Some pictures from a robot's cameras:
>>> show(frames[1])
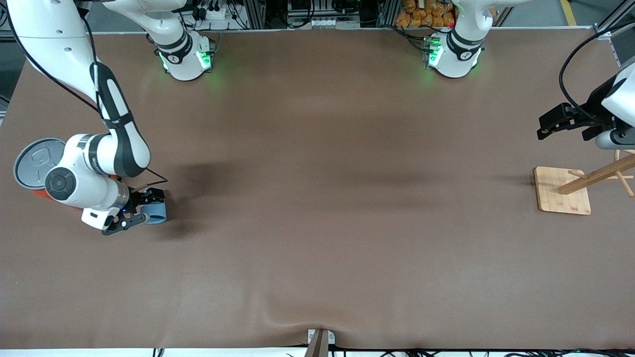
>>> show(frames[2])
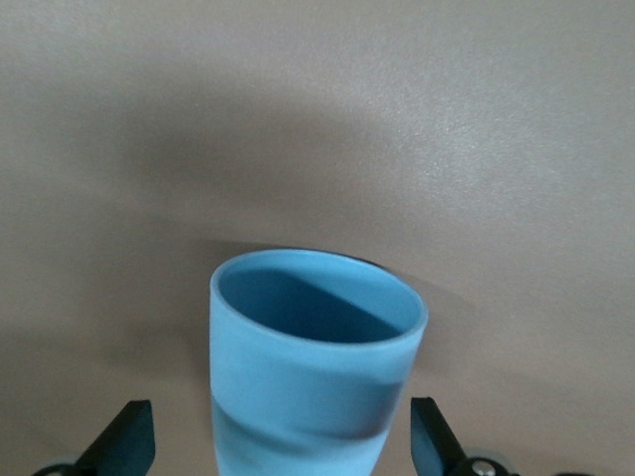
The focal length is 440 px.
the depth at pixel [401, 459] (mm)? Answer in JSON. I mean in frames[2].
{"value_mm": 207}
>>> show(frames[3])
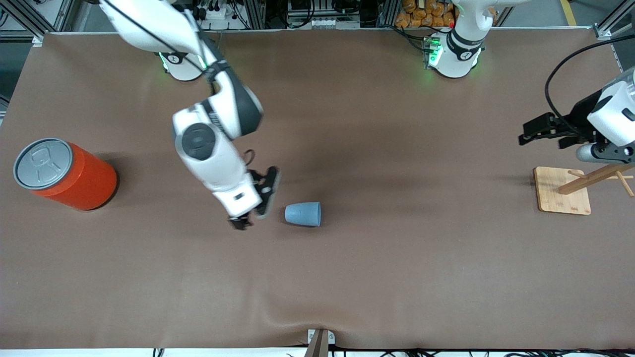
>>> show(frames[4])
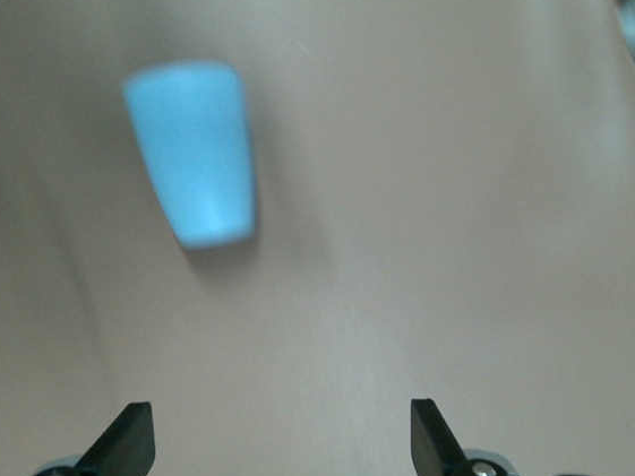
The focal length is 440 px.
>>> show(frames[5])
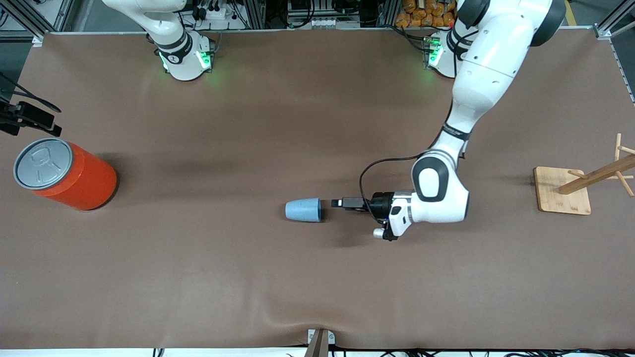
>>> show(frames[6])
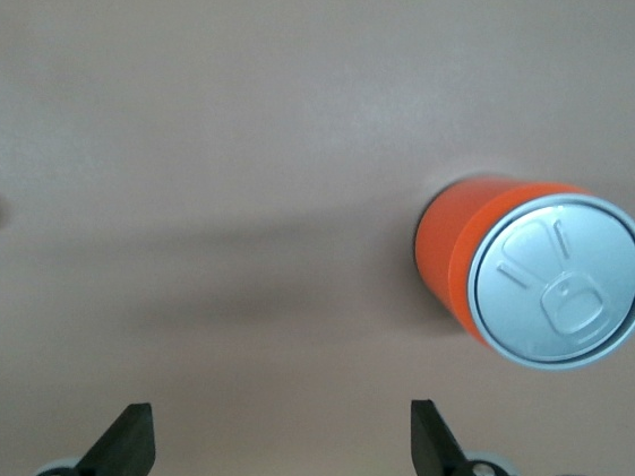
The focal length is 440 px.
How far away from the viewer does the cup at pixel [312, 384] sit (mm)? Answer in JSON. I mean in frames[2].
{"value_mm": 136}
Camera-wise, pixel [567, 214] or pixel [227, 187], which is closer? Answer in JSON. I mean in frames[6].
{"value": "pixel [567, 214]"}
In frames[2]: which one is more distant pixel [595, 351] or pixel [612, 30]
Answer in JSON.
{"value": "pixel [595, 351]"}
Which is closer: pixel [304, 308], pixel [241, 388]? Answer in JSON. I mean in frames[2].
{"value": "pixel [241, 388]"}
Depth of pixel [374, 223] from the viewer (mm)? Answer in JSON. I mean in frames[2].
{"value_mm": 178}
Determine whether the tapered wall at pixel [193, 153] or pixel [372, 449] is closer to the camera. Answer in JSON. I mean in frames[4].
{"value": "tapered wall at pixel [193, 153]"}
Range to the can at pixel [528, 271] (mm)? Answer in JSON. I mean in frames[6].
{"value_mm": 400}
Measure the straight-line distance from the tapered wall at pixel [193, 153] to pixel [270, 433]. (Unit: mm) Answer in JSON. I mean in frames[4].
{"value_mm": 213}
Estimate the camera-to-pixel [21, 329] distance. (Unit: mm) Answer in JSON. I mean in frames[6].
{"value_mm": 623}
